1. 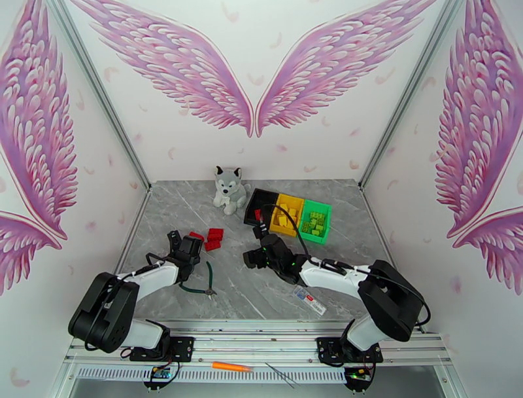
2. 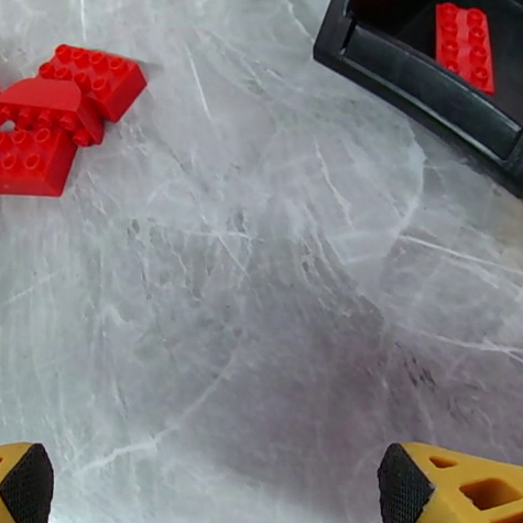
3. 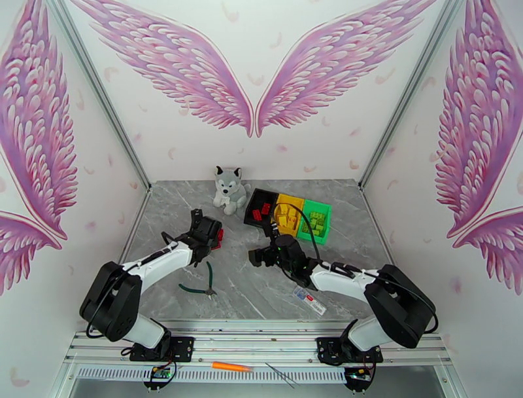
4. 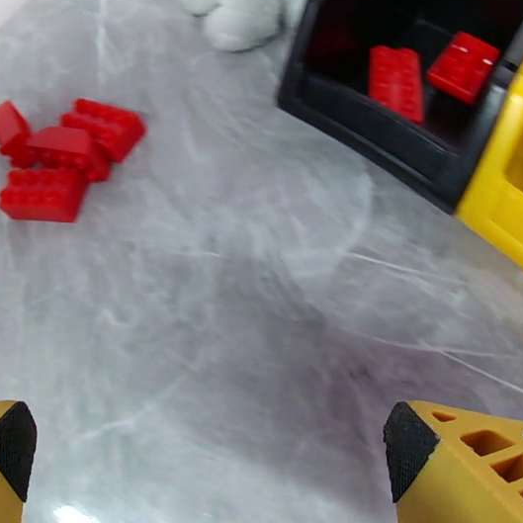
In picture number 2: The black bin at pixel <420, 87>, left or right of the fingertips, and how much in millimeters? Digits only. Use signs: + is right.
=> +88
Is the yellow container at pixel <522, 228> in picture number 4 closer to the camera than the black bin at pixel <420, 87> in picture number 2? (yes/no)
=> Yes
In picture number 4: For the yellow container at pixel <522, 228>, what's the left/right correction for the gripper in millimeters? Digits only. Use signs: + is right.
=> +137
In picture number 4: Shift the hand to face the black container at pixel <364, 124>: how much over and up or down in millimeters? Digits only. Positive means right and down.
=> +78, -40
